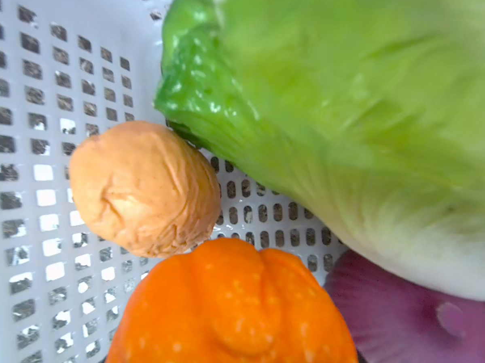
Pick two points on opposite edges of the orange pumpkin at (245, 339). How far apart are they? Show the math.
Actual size ~ 6.2 cm
Edge pixels: (113, 339), (351, 339)
Size in the image = 351 - 113 = 238 px
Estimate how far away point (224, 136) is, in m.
0.09
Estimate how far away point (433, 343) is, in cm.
10.4
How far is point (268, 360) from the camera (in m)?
0.06
